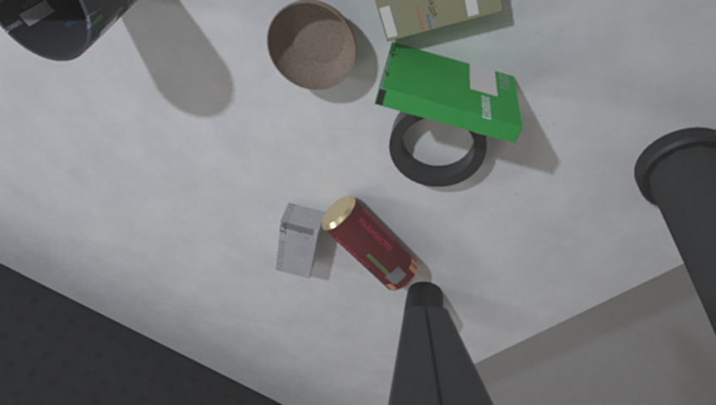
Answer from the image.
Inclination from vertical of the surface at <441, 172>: 0 deg
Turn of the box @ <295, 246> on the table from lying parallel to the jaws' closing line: 80 deg
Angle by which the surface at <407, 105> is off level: 0 deg
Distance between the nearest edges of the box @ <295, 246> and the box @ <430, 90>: 8.8 inches
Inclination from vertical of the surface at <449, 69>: 0 deg
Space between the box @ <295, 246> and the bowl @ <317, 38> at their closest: 7.3 inches
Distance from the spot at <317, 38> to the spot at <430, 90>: 5.3 inches
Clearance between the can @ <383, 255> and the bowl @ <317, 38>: 5.8 inches
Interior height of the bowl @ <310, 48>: 1.1 inches
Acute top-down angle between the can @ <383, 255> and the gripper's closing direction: 49 deg
